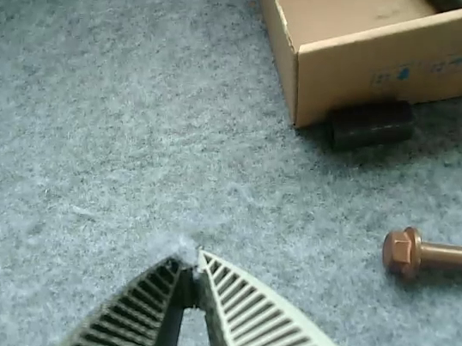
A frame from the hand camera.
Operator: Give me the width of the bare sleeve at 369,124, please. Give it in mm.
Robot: 18 millimetres
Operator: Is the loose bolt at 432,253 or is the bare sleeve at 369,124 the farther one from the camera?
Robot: the bare sleeve
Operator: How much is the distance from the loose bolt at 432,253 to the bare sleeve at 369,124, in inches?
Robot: 2.4 inches
